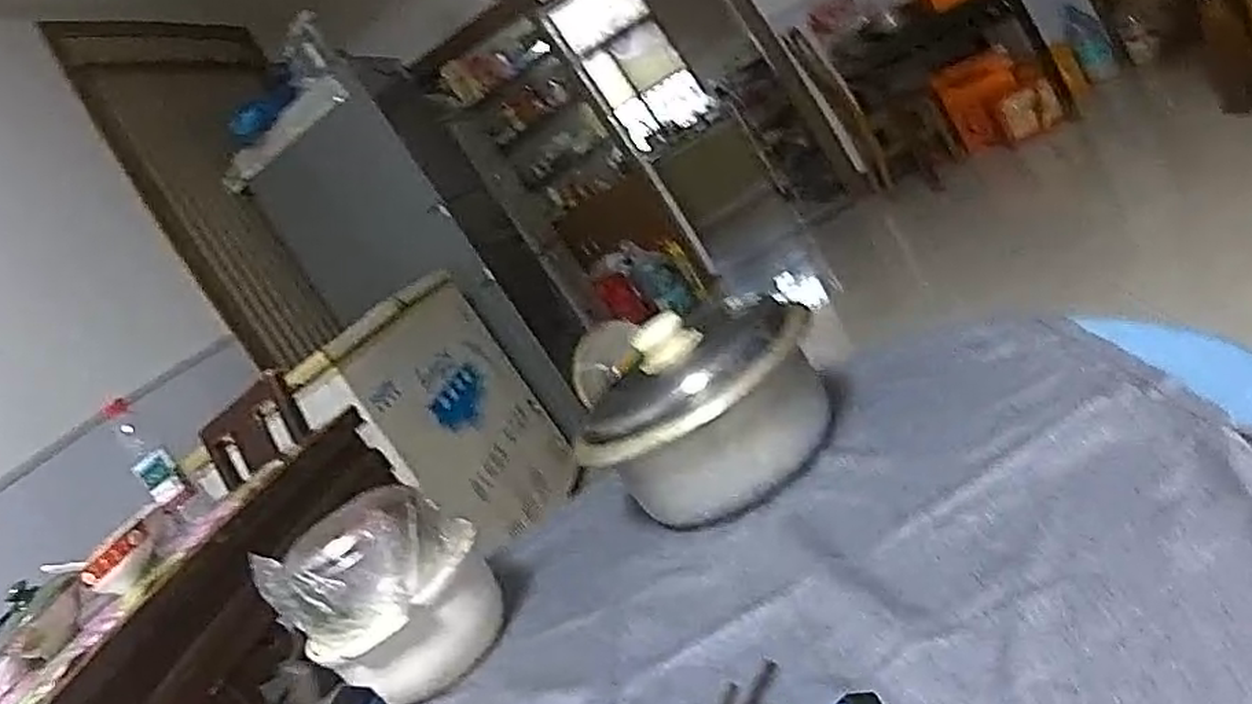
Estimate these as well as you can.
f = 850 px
the metal pot at x=718, y=411 breadth	194 mm
front-most of the grey cloth, the metal pot at x=718, y=411	the grey cloth
